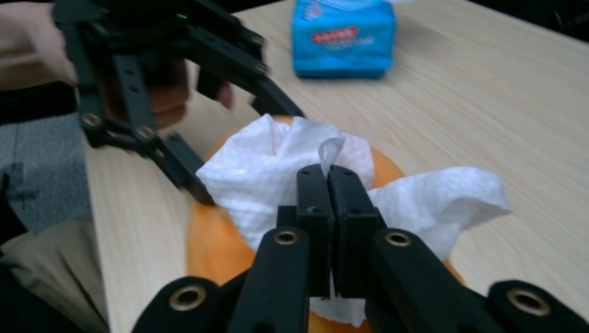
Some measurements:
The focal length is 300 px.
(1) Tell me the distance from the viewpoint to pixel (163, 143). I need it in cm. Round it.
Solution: approximately 14 cm
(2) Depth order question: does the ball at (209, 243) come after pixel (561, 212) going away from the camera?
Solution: no
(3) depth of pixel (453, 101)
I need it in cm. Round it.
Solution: approximately 32 cm
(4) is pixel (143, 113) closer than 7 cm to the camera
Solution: no
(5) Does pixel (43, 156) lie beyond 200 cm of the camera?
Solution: no
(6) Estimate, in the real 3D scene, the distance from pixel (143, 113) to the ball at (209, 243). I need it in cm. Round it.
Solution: approximately 7 cm
